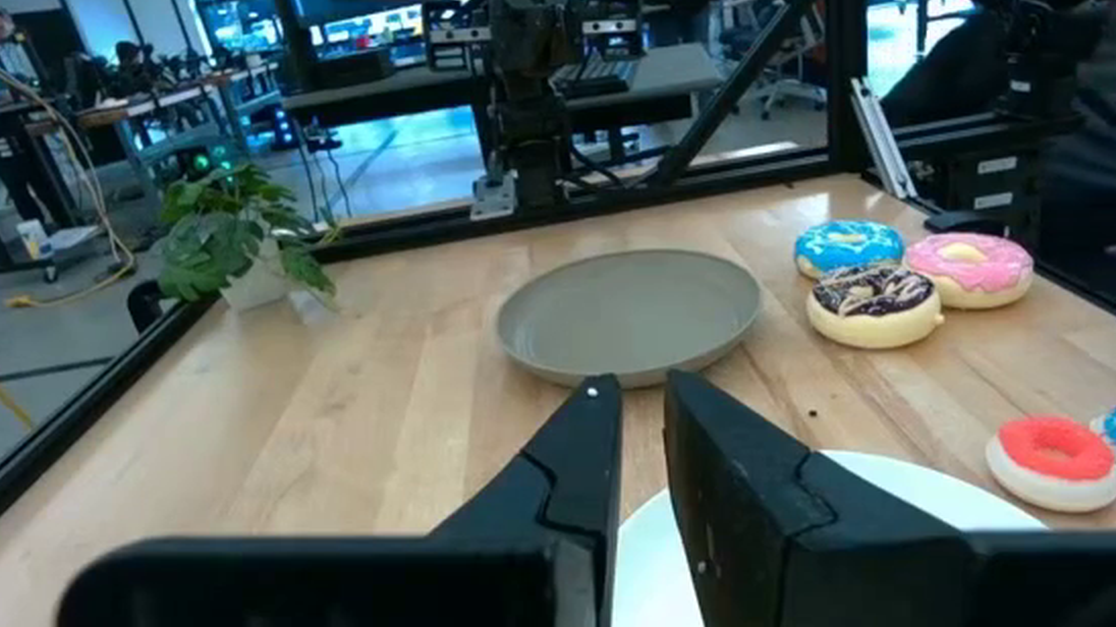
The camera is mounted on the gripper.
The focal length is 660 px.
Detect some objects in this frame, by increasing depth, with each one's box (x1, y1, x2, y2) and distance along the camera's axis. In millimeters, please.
- chocolate donut: [806, 265, 943, 348], 427 mm
- pink donut: [906, 232, 1033, 309], 446 mm
- gray plate: [497, 250, 760, 387], 507 mm
- blue donut: [794, 220, 904, 279], 526 mm
- green potted plant: [159, 165, 336, 309], 628 mm

